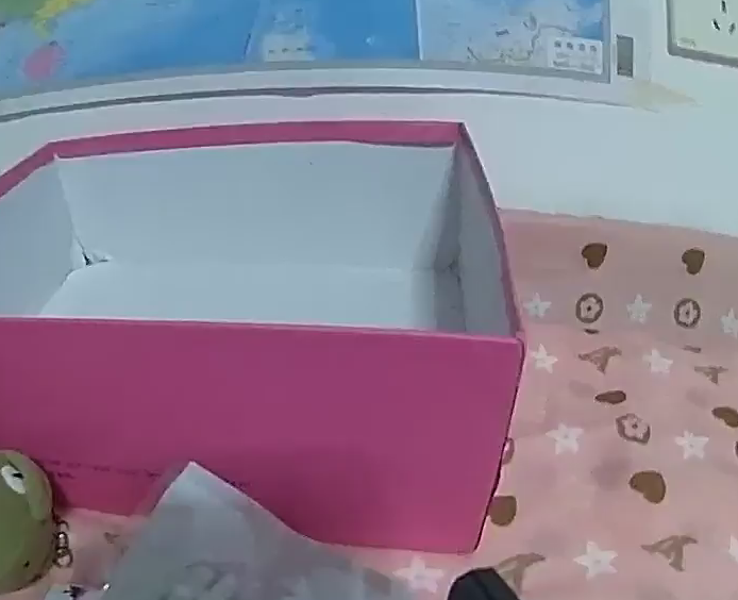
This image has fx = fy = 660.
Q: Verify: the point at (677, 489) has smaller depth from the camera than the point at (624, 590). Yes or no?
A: no
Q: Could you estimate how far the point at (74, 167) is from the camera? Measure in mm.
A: 433 mm
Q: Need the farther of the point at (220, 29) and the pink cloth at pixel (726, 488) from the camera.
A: the point at (220, 29)
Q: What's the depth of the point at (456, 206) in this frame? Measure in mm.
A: 431 mm
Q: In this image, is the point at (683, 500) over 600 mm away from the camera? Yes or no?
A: no
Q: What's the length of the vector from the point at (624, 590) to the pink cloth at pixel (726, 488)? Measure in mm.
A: 93 mm
